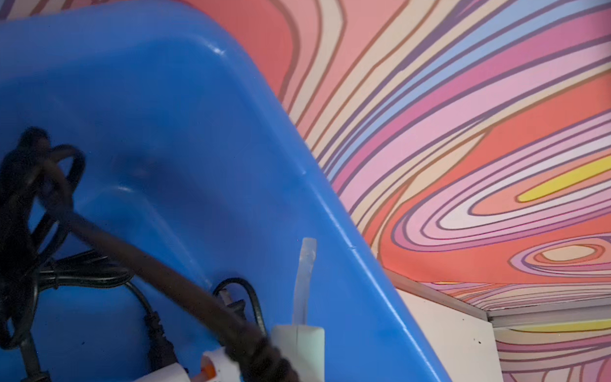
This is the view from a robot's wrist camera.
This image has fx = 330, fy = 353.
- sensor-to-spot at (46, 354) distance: 16.4 cm.
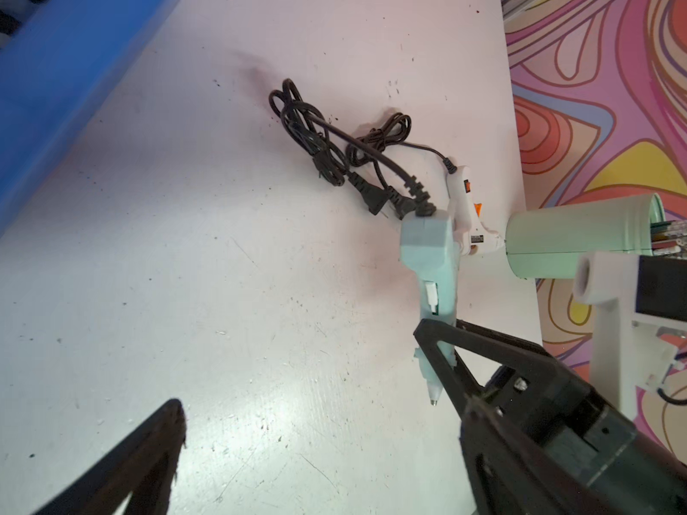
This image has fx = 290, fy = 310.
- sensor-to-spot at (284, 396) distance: 24.1 cm.
